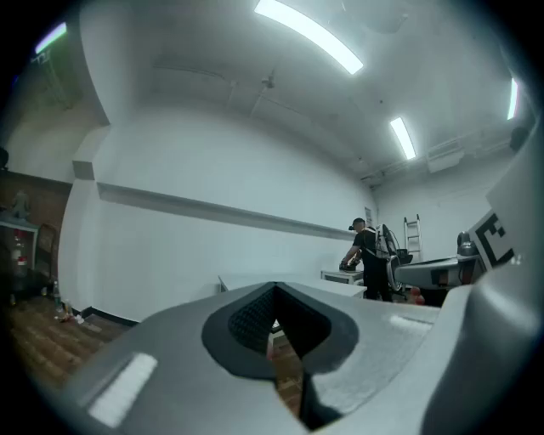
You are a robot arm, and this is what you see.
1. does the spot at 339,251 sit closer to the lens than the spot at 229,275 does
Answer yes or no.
no
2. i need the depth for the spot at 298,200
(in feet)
5
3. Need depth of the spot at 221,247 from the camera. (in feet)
4
